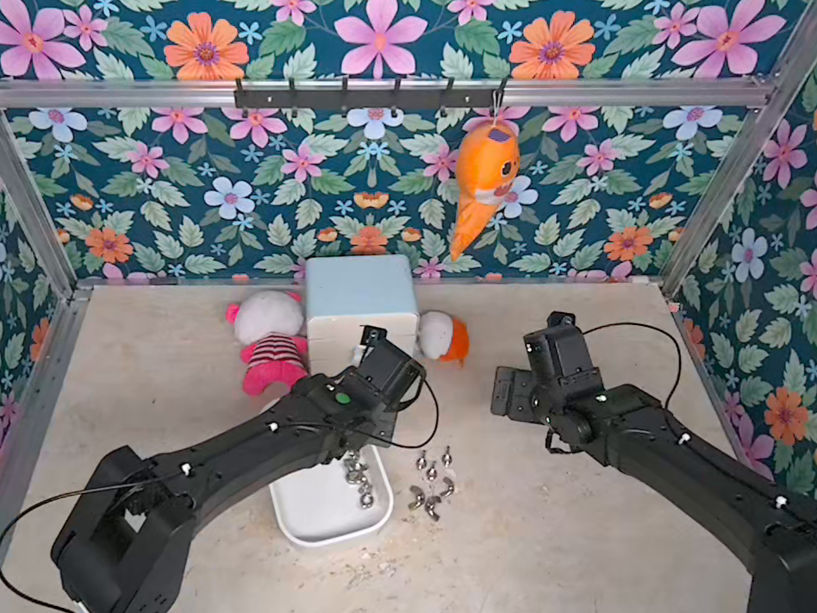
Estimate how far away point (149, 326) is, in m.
1.167
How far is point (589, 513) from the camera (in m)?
0.939
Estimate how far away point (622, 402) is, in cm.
64.6
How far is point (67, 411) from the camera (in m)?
1.051
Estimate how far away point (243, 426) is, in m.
0.571
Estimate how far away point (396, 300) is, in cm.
98.3
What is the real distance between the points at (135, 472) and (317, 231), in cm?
76.6
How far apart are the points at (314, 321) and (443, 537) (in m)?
0.370
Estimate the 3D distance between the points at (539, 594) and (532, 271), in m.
0.641
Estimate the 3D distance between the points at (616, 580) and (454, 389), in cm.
37.1
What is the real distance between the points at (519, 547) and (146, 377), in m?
0.663
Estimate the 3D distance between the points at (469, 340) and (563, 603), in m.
0.459
